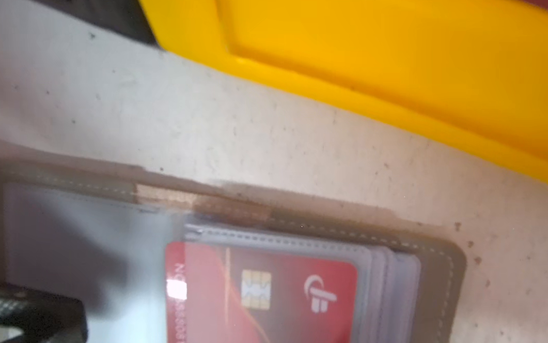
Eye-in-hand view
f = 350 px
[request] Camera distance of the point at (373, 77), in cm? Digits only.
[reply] 6.1
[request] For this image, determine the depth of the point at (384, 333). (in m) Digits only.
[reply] 0.094
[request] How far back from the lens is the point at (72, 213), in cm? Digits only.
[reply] 12.4
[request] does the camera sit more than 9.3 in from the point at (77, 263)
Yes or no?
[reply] no
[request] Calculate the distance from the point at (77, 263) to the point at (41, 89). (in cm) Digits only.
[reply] 5.3
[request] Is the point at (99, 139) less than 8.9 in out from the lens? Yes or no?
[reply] yes
